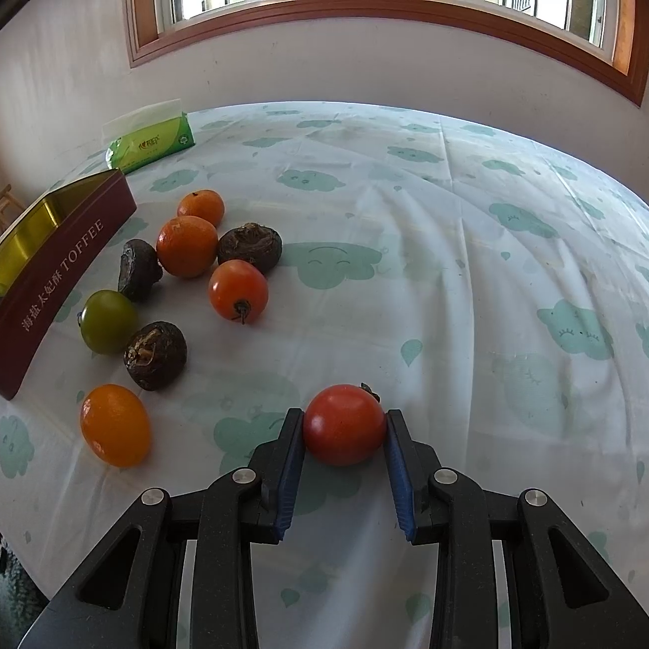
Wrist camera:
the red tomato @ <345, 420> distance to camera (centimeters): 10.4
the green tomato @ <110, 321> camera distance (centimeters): 13.0
